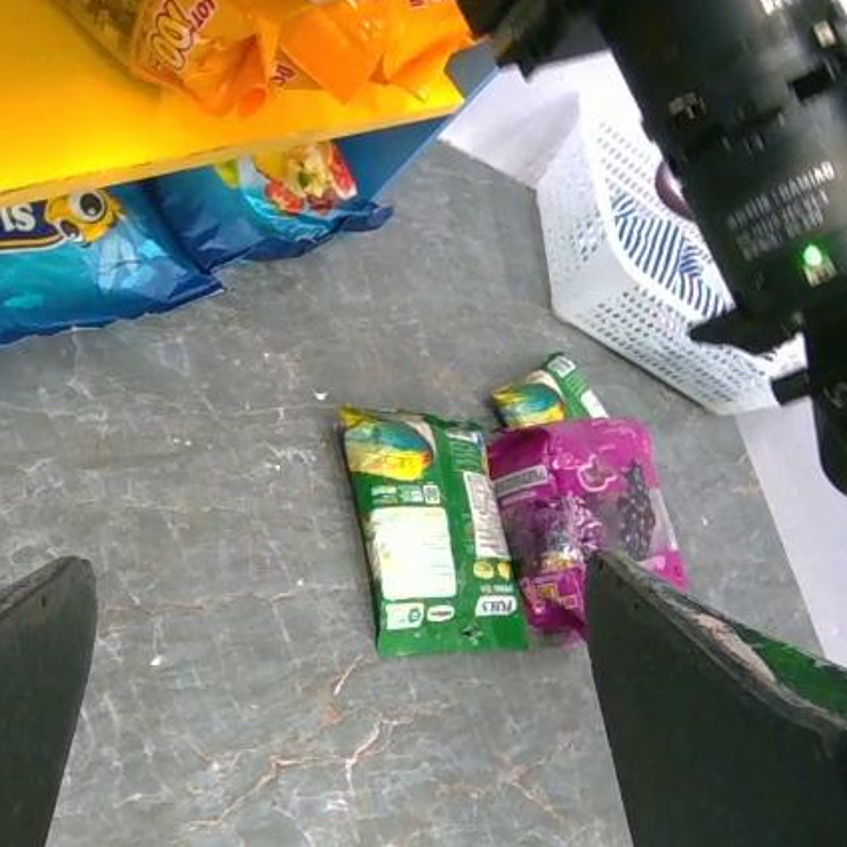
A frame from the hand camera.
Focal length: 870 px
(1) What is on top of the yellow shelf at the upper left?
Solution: Orange packaged bags
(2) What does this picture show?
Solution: A robot gripper is over a grey marbled surface with green and purple packets on it, near a shelf of snack bags and a white basket.
(3) Work out how long the green bag located at x=426, y=536 is. Measure in millimetres.
Solution: 158 mm
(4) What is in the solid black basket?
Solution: The basket is white and perforated, not solid black; a striped item is in it.
